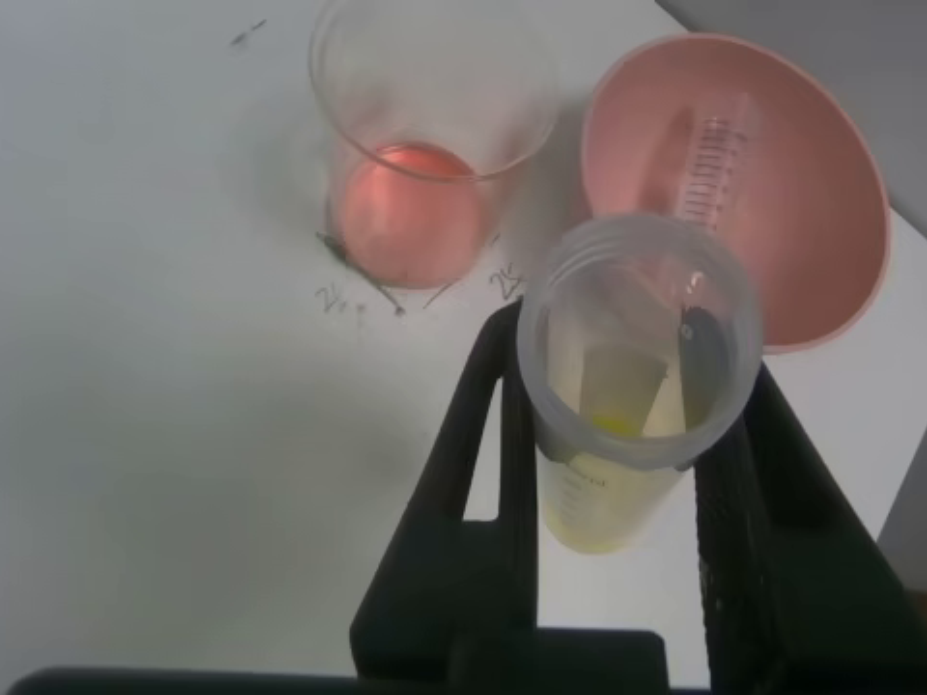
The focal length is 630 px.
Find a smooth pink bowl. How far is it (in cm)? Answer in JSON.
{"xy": [804, 230], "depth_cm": 31.9}
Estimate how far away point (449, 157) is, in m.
0.310
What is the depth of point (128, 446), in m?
0.240
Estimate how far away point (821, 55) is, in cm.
34.6
